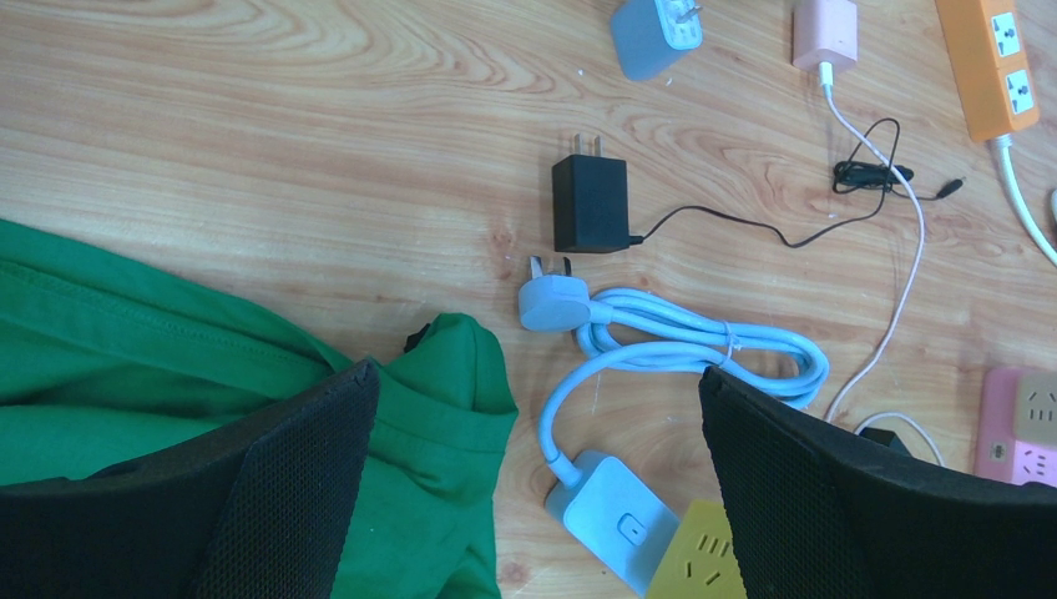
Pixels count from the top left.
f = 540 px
<question>If someone looks at a mirrored copy of this photo, which side, left or right, should they search for the green cloth @ (145, 358)?</question>
<answer>Right.</answer>
<question>Would the green cloth @ (145, 358) get closer to the centre if the camera's view shifted left?</question>
<answer>Yes.</answer>
